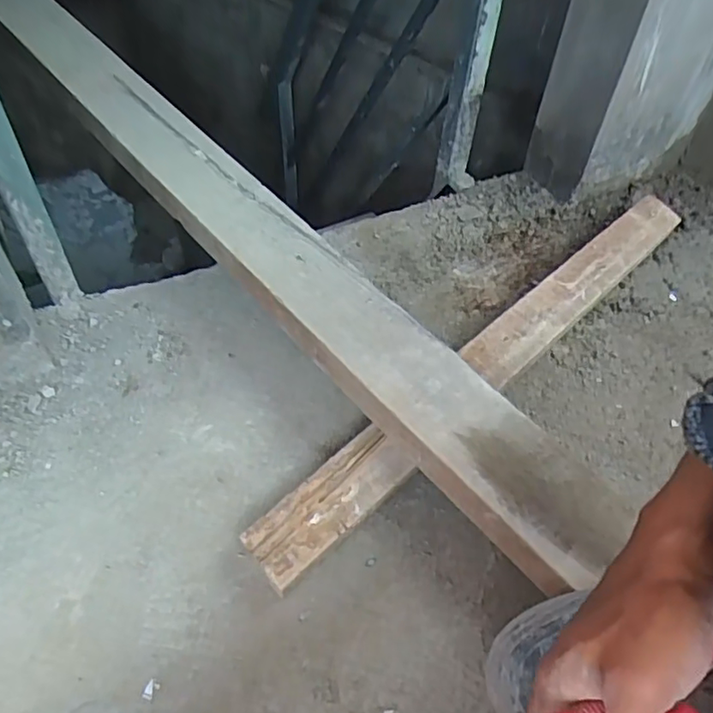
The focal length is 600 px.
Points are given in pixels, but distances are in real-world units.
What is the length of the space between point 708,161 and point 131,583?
1001 millimetres

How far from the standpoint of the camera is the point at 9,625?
528 millimetres

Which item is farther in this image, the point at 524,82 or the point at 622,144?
the point at 524,82

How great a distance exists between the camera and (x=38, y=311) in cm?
74.6

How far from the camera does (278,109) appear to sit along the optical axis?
148.1 cm

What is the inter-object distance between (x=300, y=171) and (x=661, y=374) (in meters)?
1.099

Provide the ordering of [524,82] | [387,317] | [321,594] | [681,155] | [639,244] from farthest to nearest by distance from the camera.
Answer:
[524,82] → [681,155] → [639,244] → [387,317] → [321,594]

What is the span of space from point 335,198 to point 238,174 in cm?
80.0

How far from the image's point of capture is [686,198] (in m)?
0.943

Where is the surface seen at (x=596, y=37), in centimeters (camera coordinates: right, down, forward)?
(31.9, -42.5, 79.7)

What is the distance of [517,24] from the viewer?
1031mm

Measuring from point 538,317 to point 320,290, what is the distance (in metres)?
0.267

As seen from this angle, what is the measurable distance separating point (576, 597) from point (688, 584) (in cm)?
21.6

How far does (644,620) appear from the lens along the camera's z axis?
0.261 meters

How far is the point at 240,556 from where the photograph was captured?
1.887 feet

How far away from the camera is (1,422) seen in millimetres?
652

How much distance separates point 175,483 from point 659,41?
30.49 inches

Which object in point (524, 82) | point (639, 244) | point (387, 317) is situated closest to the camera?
point (387, 317)

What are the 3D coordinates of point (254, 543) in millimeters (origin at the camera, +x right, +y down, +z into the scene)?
(-93, 170, 543)

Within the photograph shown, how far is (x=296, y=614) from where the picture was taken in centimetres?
54.5

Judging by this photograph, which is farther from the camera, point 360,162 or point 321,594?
point 360,162

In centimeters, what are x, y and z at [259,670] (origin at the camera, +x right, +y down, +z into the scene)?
(-8.4, 27.1, 51.6)

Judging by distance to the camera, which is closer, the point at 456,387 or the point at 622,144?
the point at 456,387
